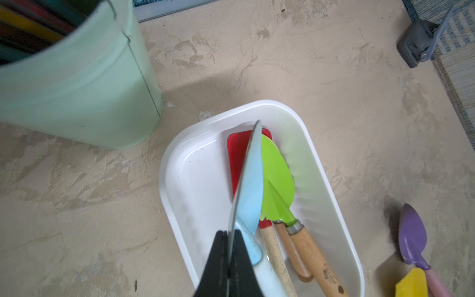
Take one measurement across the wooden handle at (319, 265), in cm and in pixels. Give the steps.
True span ≈ 2.0 cm
Endpoints: (311, 271), (326, 261)
Apparent span = √((326 - 311)² + (271 - 261)²) = 18 px
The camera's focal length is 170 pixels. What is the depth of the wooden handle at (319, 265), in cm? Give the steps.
Depth = focal length × true span / apparent span = 170 × 2.0 / 18 = 18.9 cm
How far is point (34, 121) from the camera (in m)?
0.082
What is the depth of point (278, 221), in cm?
21.1
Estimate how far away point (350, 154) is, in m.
0.282
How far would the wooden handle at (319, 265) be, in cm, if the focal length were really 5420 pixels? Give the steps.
Depth = focal length × true span / apparent span = 5420 × 2.0 / 18 = 602.2 cm
